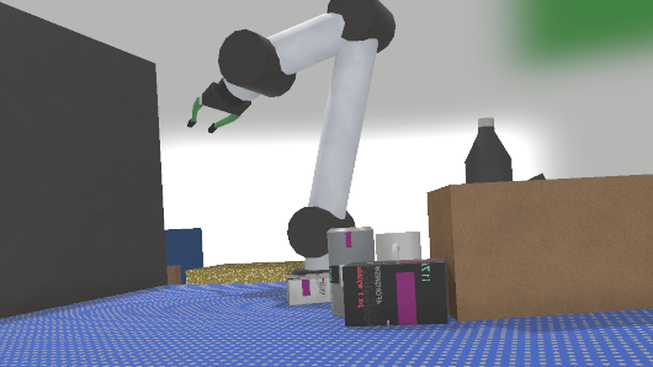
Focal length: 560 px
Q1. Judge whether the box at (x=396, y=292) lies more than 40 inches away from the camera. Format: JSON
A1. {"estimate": false}

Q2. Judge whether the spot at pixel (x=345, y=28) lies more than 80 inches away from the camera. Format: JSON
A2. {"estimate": false}

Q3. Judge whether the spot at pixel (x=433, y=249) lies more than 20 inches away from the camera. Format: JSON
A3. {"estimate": true}

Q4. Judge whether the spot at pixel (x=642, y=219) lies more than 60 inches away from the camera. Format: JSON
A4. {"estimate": false}

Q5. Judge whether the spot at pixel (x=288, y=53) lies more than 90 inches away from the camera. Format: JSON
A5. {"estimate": false}

